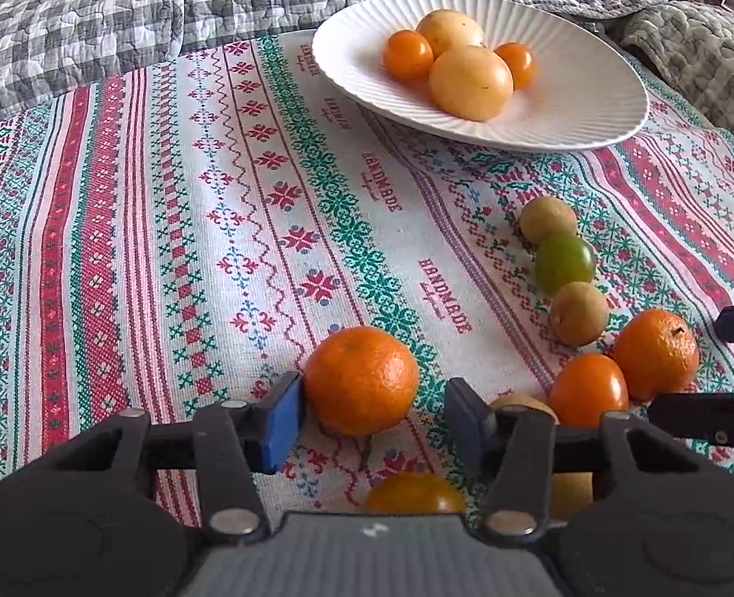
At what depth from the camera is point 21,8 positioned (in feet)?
0.88

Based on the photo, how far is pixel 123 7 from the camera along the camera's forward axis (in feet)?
0.90

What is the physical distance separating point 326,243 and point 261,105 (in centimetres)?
12.2

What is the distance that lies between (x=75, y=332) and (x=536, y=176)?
0.795ft

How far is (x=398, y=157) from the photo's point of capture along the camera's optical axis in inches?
9.50

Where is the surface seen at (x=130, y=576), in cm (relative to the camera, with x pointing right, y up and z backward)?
(-3.0, -3.6, -4.7)

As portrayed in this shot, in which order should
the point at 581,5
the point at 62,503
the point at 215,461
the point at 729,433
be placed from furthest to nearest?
the point at 581,5 > the point at 729,433 > the point at 215,461 > the point at 62,503

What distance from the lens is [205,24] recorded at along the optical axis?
30.2 centimetres

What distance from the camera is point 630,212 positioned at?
22.8 cm

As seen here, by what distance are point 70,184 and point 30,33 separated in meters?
0.17

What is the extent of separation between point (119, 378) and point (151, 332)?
2.3 centimetres

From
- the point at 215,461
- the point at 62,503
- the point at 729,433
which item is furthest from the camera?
the point at 729,433

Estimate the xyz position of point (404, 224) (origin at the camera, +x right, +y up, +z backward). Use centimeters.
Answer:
(1.8, 3.5, -22.2)

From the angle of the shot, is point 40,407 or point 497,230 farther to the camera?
point 497,230

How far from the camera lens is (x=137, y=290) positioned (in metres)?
0.19

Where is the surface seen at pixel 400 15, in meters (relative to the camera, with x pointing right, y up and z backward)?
(0.024, 0.208, -0.301)

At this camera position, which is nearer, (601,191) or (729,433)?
(729,433)

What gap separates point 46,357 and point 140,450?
13.0 cm

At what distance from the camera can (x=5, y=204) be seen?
0.22 meters

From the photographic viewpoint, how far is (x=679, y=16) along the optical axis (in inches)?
12.46

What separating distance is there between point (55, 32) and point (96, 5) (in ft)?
0.13

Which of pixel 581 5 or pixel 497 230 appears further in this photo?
pixel 581 5

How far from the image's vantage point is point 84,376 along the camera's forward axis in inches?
6.53
